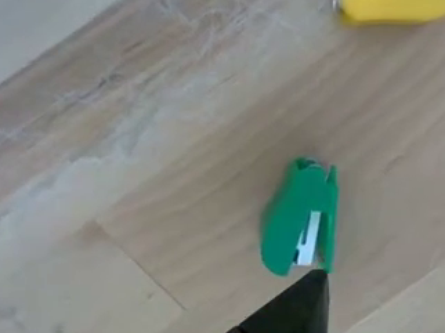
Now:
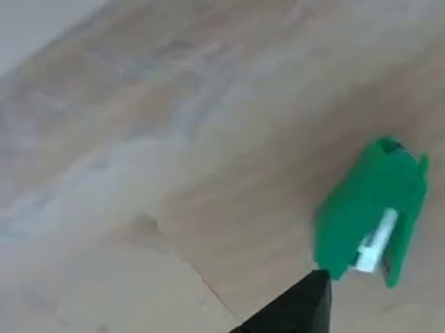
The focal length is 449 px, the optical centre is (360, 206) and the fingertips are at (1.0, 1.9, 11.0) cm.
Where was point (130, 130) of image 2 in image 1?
[75, 151]
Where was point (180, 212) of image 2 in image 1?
[123, 216]
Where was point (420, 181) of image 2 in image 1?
[333, 186]
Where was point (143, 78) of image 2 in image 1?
[84, 106]
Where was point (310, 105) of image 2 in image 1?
[226, 118]
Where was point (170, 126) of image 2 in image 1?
[110, 144]
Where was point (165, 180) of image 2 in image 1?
[108, 190]
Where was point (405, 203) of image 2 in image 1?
[324, 205]
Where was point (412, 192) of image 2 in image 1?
[328, 196]
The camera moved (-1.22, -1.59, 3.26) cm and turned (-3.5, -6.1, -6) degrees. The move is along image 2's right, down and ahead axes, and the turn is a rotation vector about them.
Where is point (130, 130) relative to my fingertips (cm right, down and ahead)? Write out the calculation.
Match in image 1: (75, 151)
Lens distortion: small
Corrected for the turn = (75, 151) rotated by (3.5, 6.1, 6) degrees = (143, 101)
Disparity in y = 101 - 130 = -29 px
Pixels from centre = 101 - 206 = -105 px
Depth = (focal length * move down - pixels from centre * move ahead) / disparity = (449 * (-1.59) - (-105) * 3.26) / (-29) = (-713.91 - (-342.3)) / (-29) = -371.61 / (-29) = 12.8 cm
Right of the camera = (x - centre x) * depth / focal length = (130 - 360) * 12.8 / 449 = -6.6 cm
Down from the camera = (y - centre y) * depth / focal length = (130 - 206) * 12.8 / 449 = -2.2 cm
From the fingertips = (right, down, depth) - fingertips = (-6.6, -2.2, 12.8) - (1.0, 1.9, 11.0) = (-7.6, -4.1, 1.8) cm
Would closing now pinch that exact spot? no
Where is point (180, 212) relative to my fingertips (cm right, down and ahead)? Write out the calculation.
Match in image 1: (123, 216)
Lens distortion: small
Corrected for the turn = (123, 216) rotated by (3.5, 6.1, 6) degrees = (182, 167)
Disparity in y = 167 - 212 = -45 px
Pixels from centre = 167 - 206 = -39 px
Depth = (focal length * move down - pixels from centre * move ahead) / disparity = (449 * (-1.59) - (-39) * 3.26) / (-45) = (-713.91 - (-127.14)) / (-45) = -586.77 / (-45) = 13.0 cm
Right of the camera = (x - centre x) * depth / focal length = (180 - 360) * 13.0 / 449 = -5.2 cm
Down from the camera = (y - centre y) * depth / focal length = (212 - 206) * 13.0 / 449 = 0.2 cm
From the fingertips = (right, down, depth) - fingertips = (-5.2, 0.2, 13.0) - (1.0, 1.9, 11.0) = (-6.2, -1.7, 2.0) cm
Would closing now pinch that exact spot? no
